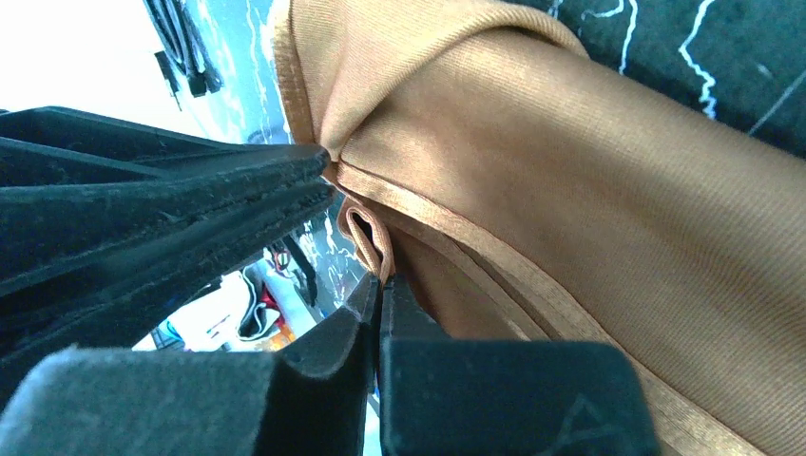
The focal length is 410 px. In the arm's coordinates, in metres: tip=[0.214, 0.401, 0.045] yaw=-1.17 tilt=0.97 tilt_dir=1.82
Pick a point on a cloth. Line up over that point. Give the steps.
Cloth: pixel (600, 214)
Going straight down, the gripper lands at: (414, 263)
Offset right in the image ≈ 0.056 m
Offset up in the image ≈ 0.063 m
Image right, in the arm's axes = (cos(yaw), sin(yaw)) = (cos(-1.17), sin(-1.17)) = (0.390, -0.921)
Image up, in the arm's axes = (-sin(yaw), cos(yaw)) = (0.921, 0.390)
Move = offset right × image right + offset up × image up = 0.056 × (0.390, -0.921) + 0.063 × (0.921, 0.390) = (0.080, -0.027) m
Target = tip + move = (0.214, 0.401) + (0.080, -0.027) = (0.294, 0.374) m
Distance to move = √(0.080² + (-0.027)²) = 0.084 m
Lined up to begin with (within 0.02 m)? 0.084 ≥ 0.02, so no
